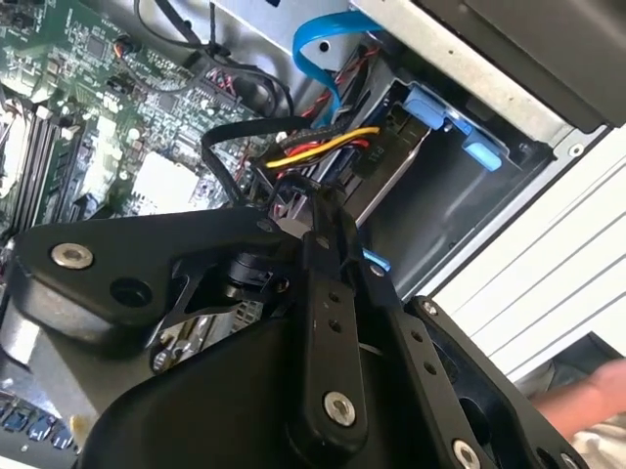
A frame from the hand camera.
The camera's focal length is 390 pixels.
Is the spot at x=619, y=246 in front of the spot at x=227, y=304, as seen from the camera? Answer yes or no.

No.

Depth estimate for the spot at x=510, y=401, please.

9cm.

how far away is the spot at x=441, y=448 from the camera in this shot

6cm.

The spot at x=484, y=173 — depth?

19cm.

